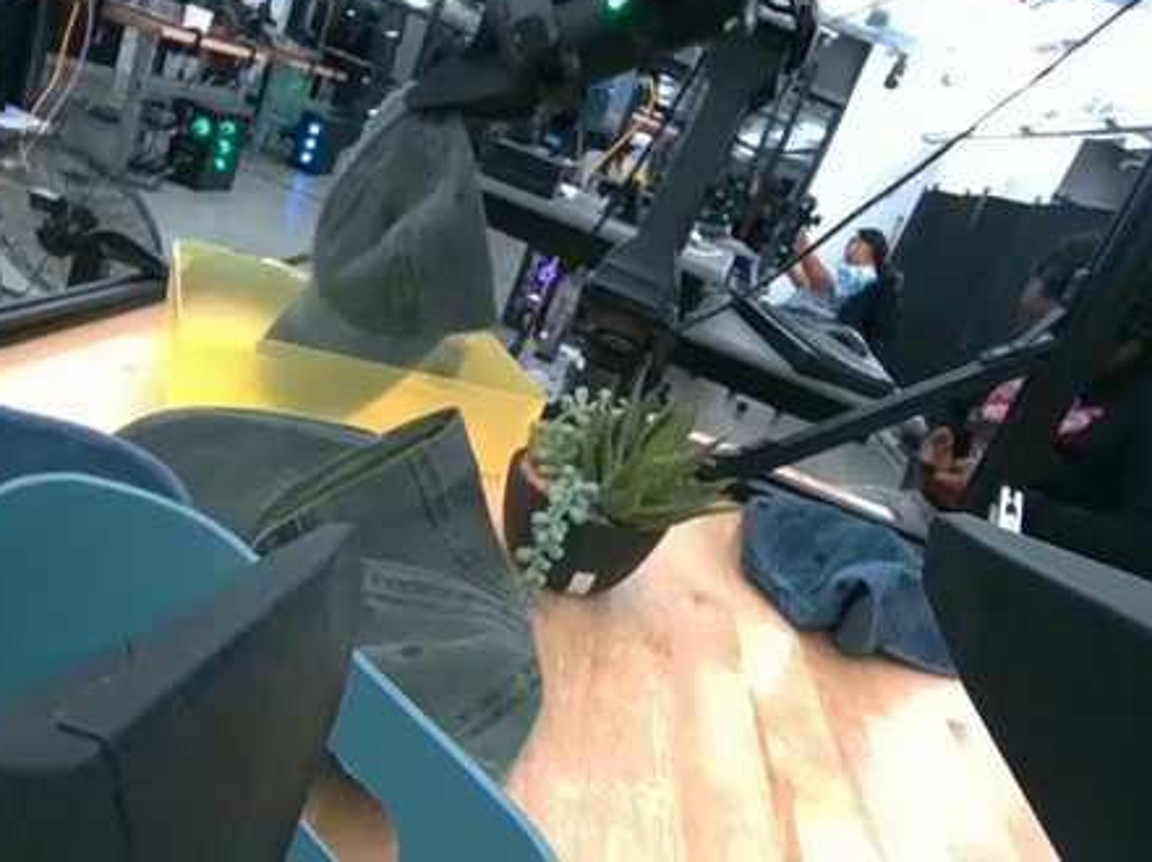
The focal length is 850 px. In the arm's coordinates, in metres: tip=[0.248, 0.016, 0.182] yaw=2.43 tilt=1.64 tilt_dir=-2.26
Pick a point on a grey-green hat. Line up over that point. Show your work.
Grey-green hat: at (398, 236)
Spot straight below the gripper: below the image
Offset right in the image ≈ -0.100 m
Offset up in the image ≈ 0.414 m
Image right, in the arm's axes = (cos(yaw), sin(yaw)) = (cos(2.43), sin(2.43)) = (-0.757, 0.653)
Image up, in the arm's axes = (-sin(yaw), cos(yaw)) = (-0.653, -0.757)
Move = offset right * image right + offset up * image up = -0.100 * (-0.757, 0.653) + 0.414 * (-0.653, -0.757) = (-0.195, -0.379) m
Goal = tip + move = (0.248, 0.016) + (-0.195, -0.379) = (0.053, -0.363) m
Distance to move = sqrt((-0.195)^2 + (-0.379)^2) = 0.426 m
Lined up before the move (within 0.02 m)? 0.426 >= 0.02, so no
